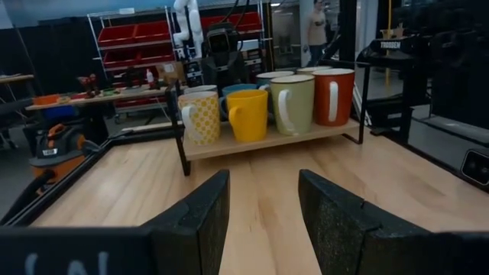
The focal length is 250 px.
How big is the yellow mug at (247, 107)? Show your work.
Actual size ≈ 11.8 cm
Edge pixels: (247, 90), (247, 141)
Size in the image = 141 − 90 = 51 px
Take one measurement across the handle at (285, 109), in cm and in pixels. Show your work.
Actual size ≈ 9.1 cm
Edge pixels: (283, 90), (288, 130)
Size in the image = √((288 − 283)² + (130 − 90)²) = 40 px
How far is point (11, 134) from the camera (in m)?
4.206
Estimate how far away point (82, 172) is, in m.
0.591
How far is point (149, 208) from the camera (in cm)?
42.2
